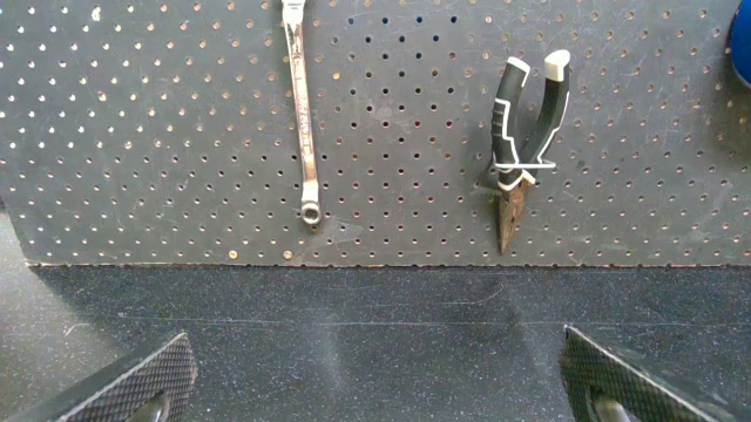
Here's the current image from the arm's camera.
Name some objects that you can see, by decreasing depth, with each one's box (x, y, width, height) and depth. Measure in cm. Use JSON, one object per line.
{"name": "gray metal pegboard", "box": [0, 0, 751, 265], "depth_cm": 32.5}
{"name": "metal wrench", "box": [283, 0, 39, 225], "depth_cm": 31.1}
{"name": "black and white pliers", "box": [492, 49, 78, 204], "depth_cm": 28.9}

